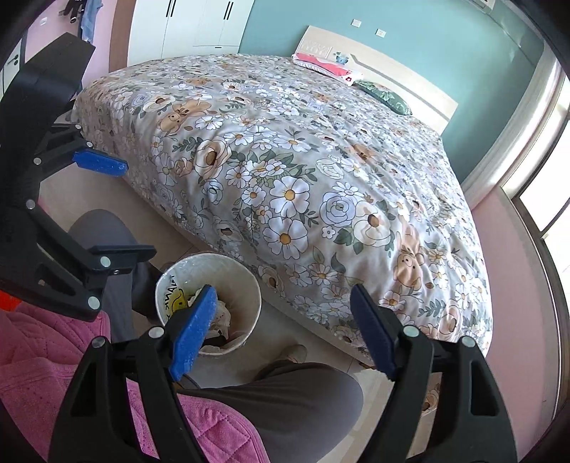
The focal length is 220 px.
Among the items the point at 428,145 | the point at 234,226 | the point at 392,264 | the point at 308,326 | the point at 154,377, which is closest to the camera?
the point at 154,377

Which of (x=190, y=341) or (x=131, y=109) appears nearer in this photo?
(x=190, y=341)

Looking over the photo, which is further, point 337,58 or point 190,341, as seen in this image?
point 337,58

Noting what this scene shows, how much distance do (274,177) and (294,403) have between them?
370 millimetres

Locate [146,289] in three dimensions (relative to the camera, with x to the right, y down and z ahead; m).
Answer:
(-0.331, 0.137, 0.446)

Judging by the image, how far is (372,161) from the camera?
564 mm

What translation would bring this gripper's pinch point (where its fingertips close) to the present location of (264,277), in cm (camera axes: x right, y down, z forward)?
(-4.4, 7.2, 40.1)

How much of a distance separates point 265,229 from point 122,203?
88.1 cm

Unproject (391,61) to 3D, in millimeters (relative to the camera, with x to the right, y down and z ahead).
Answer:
(1096, -1726, 1471)

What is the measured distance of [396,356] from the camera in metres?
0.064

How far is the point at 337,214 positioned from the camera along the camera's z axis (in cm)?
36.9

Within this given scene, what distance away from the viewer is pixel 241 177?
0.392 meters

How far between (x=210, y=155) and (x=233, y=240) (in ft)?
0.646

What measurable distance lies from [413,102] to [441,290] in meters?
2.144

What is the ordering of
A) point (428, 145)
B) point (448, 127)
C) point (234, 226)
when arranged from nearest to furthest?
point (234, 226) → point (428, 145) → point (448, 127)

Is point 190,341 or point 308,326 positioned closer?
point 190,341

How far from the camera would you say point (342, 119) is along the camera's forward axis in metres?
0.736

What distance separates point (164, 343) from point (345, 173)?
17.69 inches

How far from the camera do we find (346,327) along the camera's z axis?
1.502 ft

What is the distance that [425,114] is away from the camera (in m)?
1.605

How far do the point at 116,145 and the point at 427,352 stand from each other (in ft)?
2.664

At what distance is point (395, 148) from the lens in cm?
76.5

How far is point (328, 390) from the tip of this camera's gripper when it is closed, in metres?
0.241

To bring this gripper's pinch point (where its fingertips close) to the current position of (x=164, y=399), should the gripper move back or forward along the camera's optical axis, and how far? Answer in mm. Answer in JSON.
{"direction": "back", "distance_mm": 87}

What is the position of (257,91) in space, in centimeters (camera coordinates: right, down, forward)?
(-8.7, -50.3, 65.3)

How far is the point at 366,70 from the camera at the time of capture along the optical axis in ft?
5.401

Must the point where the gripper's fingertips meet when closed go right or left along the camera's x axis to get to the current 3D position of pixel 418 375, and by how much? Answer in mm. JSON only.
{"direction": "right", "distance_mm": 43}
